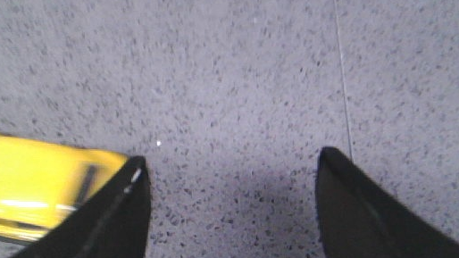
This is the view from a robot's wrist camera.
Determine the left-right offset of the yellow beetle from the fingertips. Tell me briefly.
101mm left.
Determine the axial distance between the fingertips and the yellow beetle. Tell me briefly.
70mm or so.
